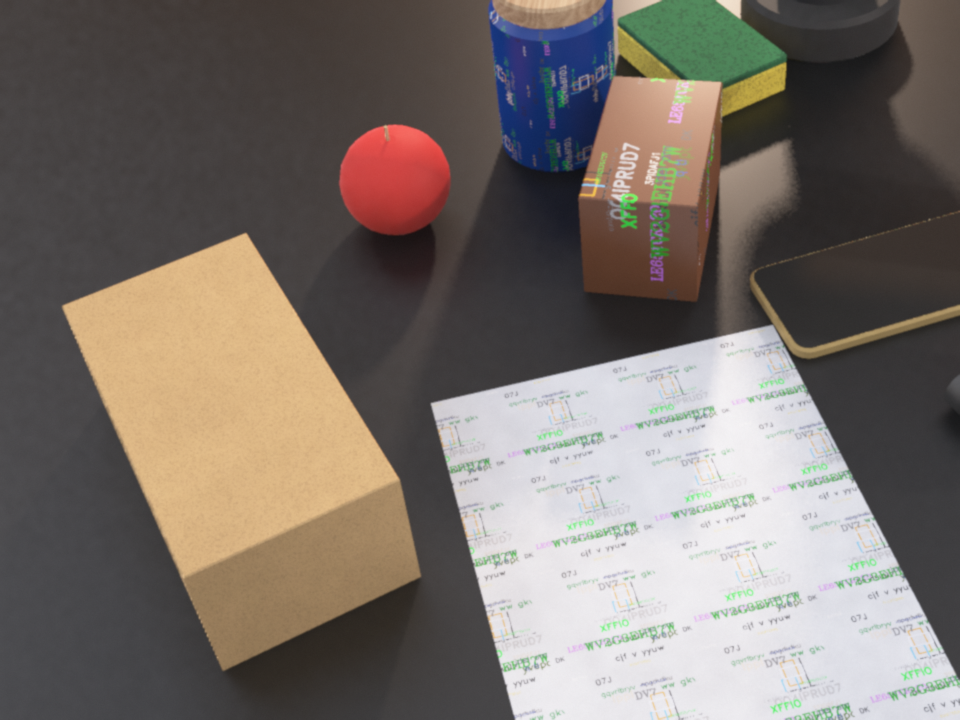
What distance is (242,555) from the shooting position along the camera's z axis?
680 millimetres

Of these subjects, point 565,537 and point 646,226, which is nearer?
point 565,537

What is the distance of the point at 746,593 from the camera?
73.2cm

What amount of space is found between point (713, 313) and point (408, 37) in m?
0.38

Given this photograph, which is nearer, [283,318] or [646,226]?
[283,318]

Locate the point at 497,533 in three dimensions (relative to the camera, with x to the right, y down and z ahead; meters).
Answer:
(0.009, 0.093, 0.773)

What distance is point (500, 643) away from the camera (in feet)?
2.38

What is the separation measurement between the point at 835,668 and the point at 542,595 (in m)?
0.15

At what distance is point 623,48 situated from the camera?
3.455 feet

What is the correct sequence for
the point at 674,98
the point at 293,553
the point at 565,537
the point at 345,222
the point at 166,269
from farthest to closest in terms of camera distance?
the point at 345,222
the point at 674,98
the point at 166,269
the point at 565,537
the point at 293,553

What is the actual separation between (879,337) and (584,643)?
26.7 centimetres

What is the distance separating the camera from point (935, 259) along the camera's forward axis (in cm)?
87.3

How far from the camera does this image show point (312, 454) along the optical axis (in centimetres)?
71.5

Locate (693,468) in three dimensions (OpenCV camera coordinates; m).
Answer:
(0.118, 0.060, 0.791)

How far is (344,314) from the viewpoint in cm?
90.2

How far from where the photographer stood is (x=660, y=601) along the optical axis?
73.4cm
